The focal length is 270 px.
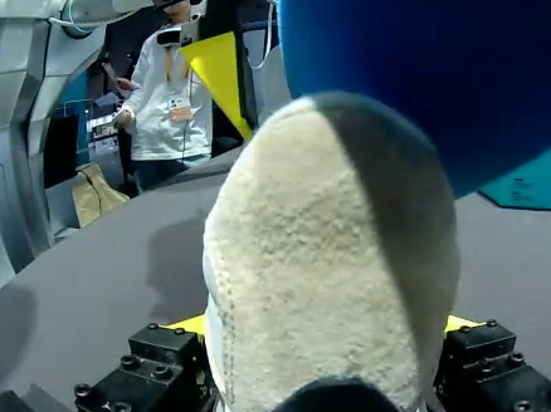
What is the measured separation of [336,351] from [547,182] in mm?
489

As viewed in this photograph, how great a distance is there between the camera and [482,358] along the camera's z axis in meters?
0.051

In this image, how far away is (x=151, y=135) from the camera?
102.1cm

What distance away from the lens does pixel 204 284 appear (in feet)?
0.645

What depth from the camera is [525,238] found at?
0.688 ft

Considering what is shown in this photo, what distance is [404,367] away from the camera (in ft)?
0.136

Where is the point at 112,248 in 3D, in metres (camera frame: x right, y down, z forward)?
(-0.186, 0.044, 0.258)

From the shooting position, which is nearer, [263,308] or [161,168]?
[263,308]

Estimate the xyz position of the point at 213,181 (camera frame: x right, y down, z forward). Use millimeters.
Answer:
(-118, -46, 494)

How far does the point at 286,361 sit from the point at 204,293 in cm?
15.7

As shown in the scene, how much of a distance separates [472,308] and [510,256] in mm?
109

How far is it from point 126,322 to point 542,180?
22.03 inches

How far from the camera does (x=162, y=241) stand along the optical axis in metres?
0.270

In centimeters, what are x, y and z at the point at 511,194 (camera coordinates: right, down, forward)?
(35.9, -2.3, 29.2)

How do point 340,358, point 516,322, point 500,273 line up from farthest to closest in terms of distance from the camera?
point 500,273 > point 516,322 > point 340,358

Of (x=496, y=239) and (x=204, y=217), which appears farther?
(x=204, y=217)

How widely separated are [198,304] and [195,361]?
107 millimetres

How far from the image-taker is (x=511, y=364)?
4.3 centimetres

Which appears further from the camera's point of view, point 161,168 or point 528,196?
point 161,168

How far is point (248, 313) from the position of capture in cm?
4.6

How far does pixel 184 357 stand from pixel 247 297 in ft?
0.138

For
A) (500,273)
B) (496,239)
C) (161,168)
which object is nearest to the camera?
(500,273)

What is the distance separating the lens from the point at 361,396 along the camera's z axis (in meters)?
0.040
